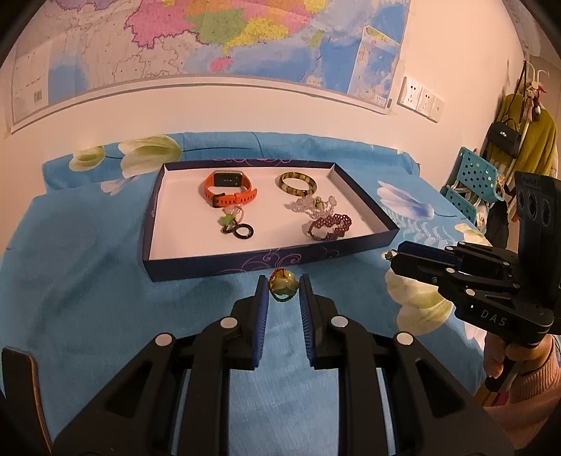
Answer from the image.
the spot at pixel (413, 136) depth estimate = 21.9 in
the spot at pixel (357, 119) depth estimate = 18.0 in
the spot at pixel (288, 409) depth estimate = 4.5 in
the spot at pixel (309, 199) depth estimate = 12.1 in
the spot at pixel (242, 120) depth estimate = 14.6 in
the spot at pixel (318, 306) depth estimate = 3.6 in
